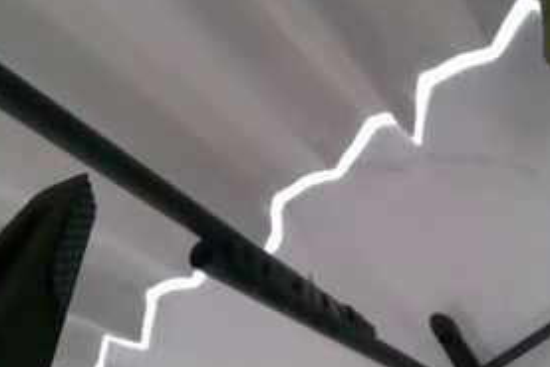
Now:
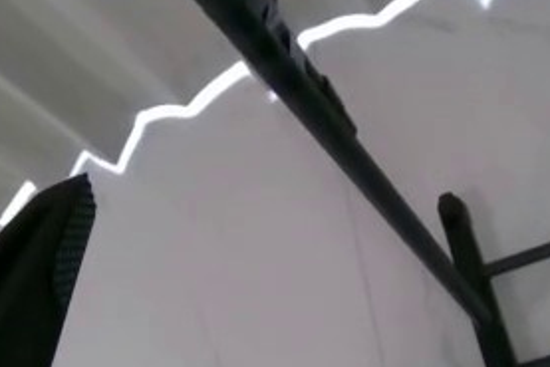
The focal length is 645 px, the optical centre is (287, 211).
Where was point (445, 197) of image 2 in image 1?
[435, 317]
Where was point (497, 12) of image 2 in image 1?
[429, 148]
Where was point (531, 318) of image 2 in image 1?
out of view
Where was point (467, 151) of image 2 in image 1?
[440, 272]
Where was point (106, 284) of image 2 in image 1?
out of view
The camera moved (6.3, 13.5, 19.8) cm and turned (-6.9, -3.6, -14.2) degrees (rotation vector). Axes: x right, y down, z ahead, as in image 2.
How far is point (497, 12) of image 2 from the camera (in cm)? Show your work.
Same point in image 1: (429, 148)
Lens distortion: small
Corrected for the turn = (429, 148) rotated by (6.9, 3.6, 14.2) degrees = (496, 111)
Disparity in y = 111 - 12 = 99 px
Pixels from centre = 111 - 211 = -100 px
Depth = (focal length · move down - pixels from centre · move ahead) / disparity = (645 · 13.5 - (-100) · 19.8) / 99 = (8707.5 - (-1980)) / 99 = 10687.5 / 99 = 108.0 cm
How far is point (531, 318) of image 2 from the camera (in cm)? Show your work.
Same point in image 1: out of view, so can't triangulate
Depth ≈ 81.7 cm
